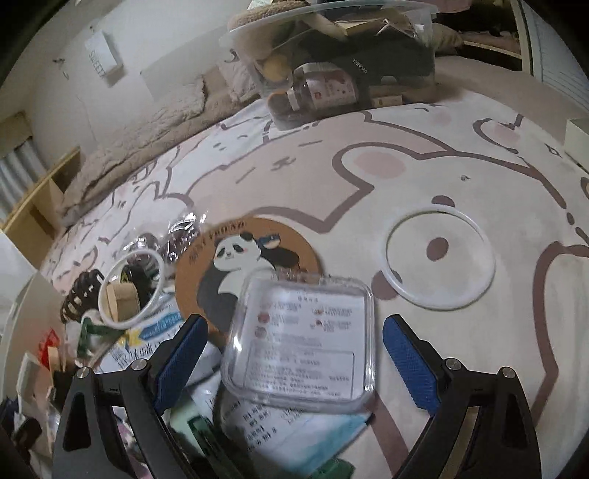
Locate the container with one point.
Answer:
(331, 55)

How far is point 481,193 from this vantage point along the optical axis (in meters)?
0.14

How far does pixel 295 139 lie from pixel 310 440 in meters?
0.35

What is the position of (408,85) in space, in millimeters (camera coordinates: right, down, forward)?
(198, -296, 283)

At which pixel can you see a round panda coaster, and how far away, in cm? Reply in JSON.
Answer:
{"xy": [236, 258], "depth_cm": 14.7}

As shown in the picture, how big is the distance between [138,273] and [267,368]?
17.2cm

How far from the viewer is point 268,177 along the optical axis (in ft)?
0.86

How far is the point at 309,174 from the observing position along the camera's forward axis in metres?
0.24

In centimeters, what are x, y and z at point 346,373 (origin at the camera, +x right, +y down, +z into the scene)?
(2.5, 5.9, 9.9)

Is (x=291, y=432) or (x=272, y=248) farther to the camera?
(x=272, y=248)

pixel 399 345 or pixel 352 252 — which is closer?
pixel 399 345

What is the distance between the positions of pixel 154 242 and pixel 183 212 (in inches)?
3.08

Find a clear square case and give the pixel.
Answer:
(302, 339)

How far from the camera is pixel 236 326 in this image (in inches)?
4.52

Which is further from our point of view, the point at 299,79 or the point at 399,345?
the point at 299,79

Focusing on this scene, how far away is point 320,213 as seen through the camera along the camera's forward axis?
0.19 meters

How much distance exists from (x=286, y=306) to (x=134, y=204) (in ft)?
1.56

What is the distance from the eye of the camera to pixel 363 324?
11.4 centimetres

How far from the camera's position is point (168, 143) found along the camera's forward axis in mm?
602

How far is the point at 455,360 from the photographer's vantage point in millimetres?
64

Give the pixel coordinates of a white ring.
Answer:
(440, 258)
